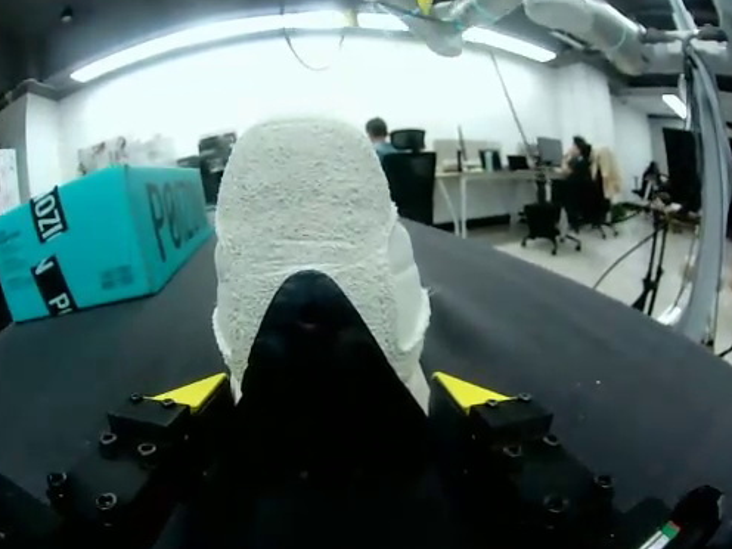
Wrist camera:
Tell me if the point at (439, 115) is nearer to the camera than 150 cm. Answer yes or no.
no
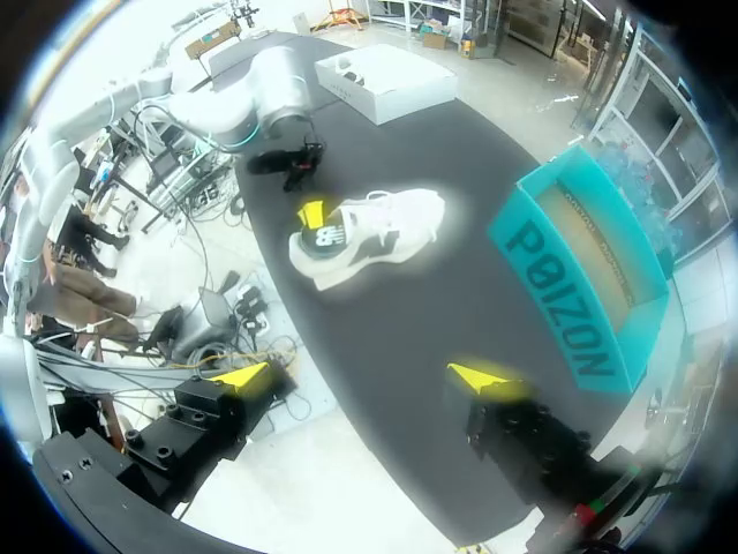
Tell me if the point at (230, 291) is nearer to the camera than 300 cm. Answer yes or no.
yes
